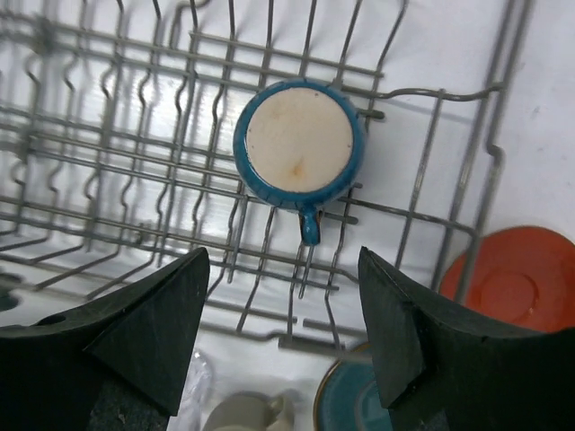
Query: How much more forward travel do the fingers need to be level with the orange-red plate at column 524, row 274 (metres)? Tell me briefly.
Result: Still 0.060 metres.
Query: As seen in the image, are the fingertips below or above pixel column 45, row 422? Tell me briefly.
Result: The fingertips appear above pixel column 45, row 422 in the image.
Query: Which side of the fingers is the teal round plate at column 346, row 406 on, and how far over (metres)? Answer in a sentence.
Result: It's 0.049 metres right.
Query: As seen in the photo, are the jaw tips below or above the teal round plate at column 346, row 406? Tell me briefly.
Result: In the photo, the jaw tips are above the teal round plate at column 346, row 406.
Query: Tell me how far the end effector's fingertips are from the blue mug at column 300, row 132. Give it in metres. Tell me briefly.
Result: Looks like 0.088 metres.
